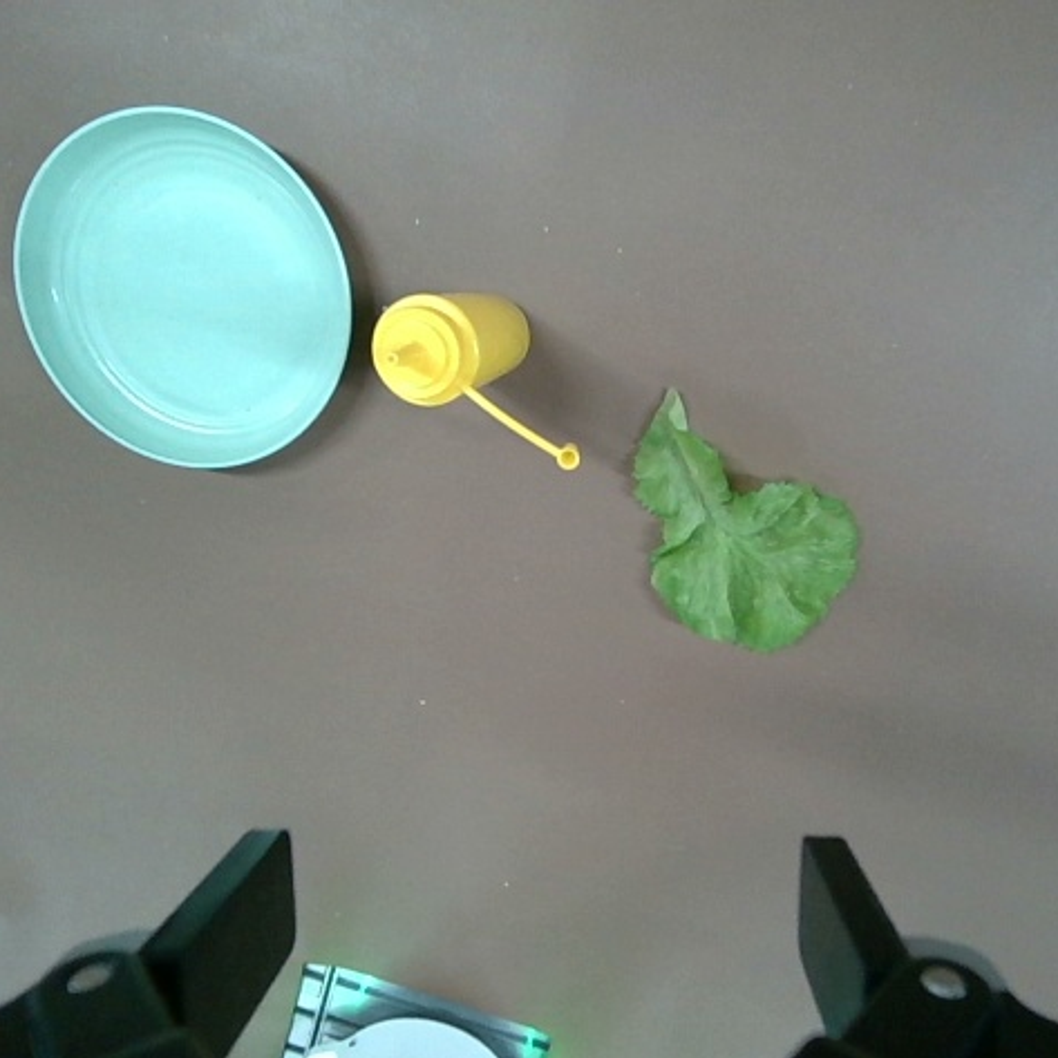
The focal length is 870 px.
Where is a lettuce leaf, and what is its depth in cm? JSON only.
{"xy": [752, 549], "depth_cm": 52.3}
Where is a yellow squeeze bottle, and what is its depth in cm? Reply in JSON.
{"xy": [450, 347], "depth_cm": 36.5}
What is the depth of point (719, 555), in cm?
52.4
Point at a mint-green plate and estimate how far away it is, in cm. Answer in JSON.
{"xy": [184, 287], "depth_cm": 50.9}
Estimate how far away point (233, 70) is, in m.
0.48
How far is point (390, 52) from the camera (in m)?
0.47
